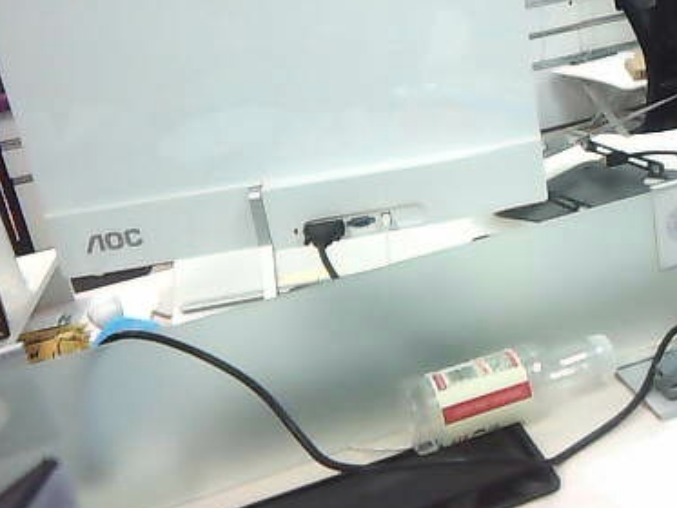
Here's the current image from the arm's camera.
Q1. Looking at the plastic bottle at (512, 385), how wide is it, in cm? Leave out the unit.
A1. 6.1

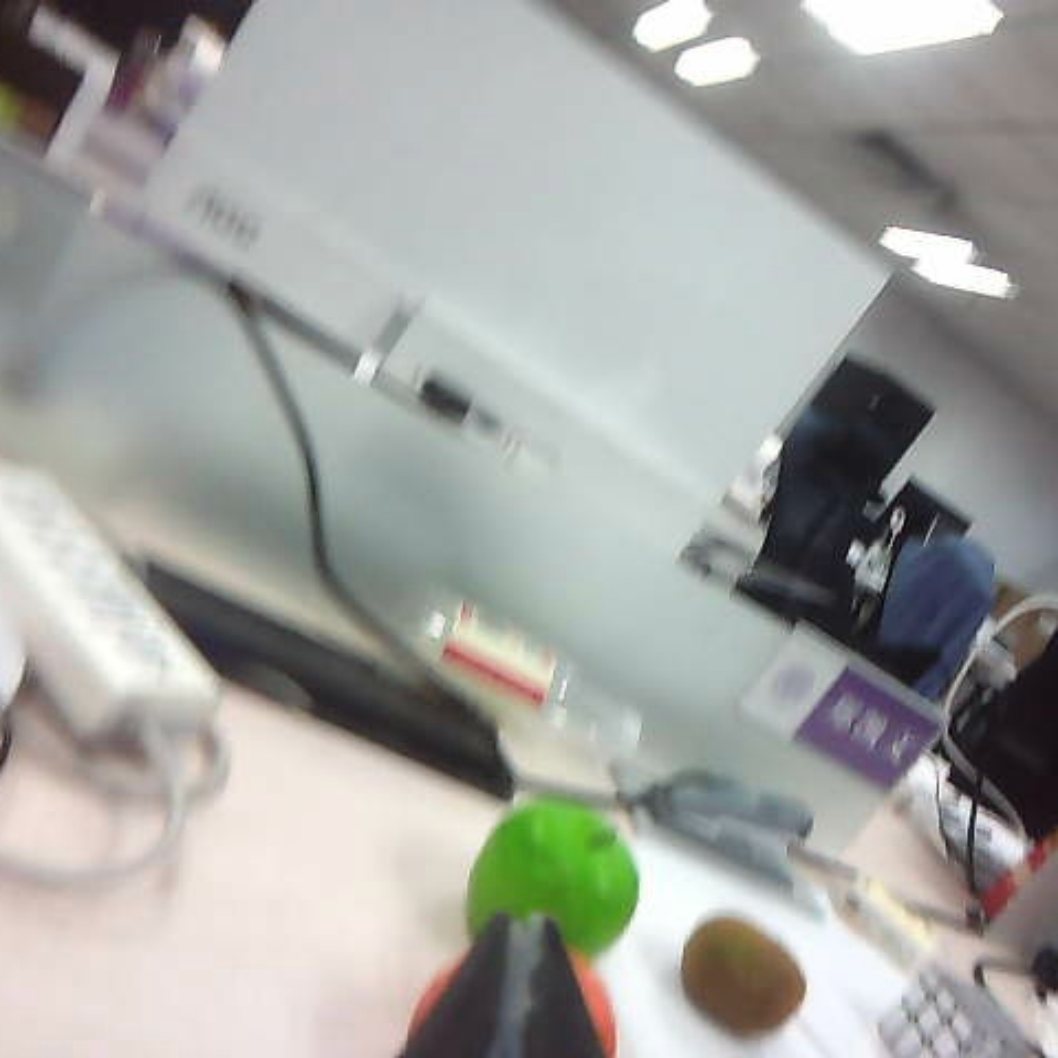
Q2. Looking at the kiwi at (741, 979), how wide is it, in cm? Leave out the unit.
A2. 6.6

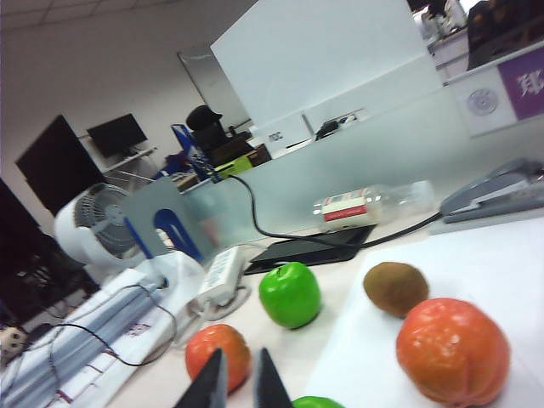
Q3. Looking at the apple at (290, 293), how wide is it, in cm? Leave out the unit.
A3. 7.3

